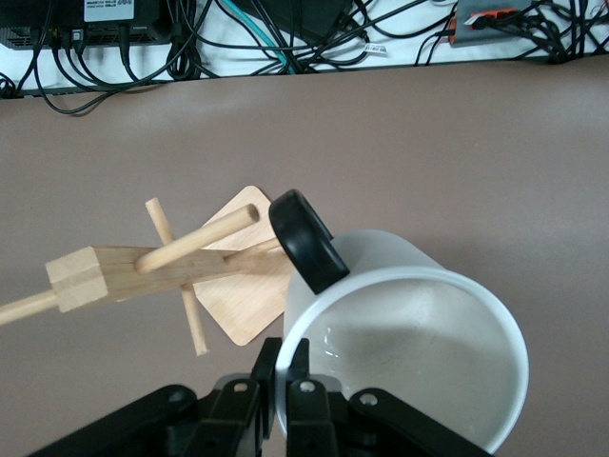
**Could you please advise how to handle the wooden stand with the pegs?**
Hold it steady by its central post

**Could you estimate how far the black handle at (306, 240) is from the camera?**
12.3 centimeters

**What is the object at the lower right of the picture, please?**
A white mug

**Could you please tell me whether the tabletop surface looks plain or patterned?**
Plain, without a pattern

